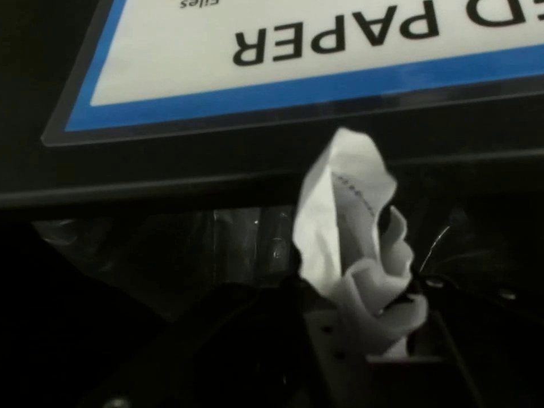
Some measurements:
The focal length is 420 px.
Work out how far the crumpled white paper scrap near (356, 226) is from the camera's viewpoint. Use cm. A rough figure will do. Roughly 12 centimetres from the viewpoint.
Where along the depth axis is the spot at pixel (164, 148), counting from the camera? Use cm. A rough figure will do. I'd estimate 14 centimetres.
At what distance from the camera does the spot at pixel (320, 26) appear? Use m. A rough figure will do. I'd estimate 0.15 metres.
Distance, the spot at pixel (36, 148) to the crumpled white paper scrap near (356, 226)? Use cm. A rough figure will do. Straight line: 12 centimetres.
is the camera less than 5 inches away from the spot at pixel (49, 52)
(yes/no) no
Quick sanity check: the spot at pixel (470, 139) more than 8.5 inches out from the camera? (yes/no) no
